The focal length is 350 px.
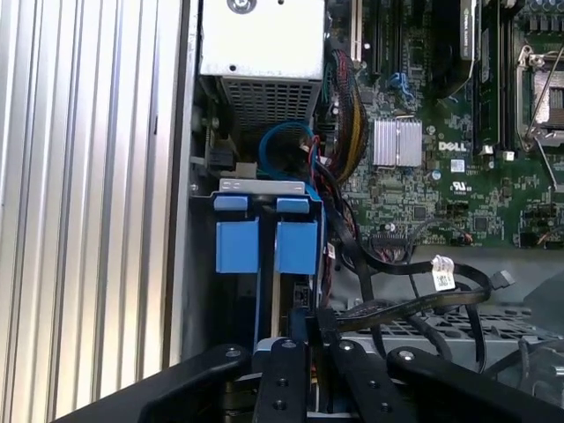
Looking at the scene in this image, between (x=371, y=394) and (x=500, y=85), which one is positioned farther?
(x=500, y=85)

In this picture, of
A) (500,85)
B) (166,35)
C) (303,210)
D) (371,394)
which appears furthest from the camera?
(166,35)

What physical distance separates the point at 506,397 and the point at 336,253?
24.0 cm

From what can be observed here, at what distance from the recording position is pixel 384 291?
32.4cm

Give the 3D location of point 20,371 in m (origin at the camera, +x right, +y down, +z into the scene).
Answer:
(-0.246, 0.146, 0.324)

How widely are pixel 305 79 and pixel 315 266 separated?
0.313ft

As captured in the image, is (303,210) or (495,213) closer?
(303,210)

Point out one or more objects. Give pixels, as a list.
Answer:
- black wire (396, 308)

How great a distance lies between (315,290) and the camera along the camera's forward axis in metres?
0.183

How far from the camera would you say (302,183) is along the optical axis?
18.2 centimetres

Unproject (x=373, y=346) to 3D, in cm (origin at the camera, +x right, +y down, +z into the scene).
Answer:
(6.1, 8.9, 23.5)

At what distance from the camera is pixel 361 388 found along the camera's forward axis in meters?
0.088

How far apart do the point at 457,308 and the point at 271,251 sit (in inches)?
8.59

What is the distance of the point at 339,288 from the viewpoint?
324 mm

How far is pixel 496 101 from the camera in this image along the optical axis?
295 mm

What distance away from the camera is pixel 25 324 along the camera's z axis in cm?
32.6

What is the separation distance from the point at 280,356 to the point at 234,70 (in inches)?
5.37

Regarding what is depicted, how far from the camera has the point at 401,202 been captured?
31.8 centimetres
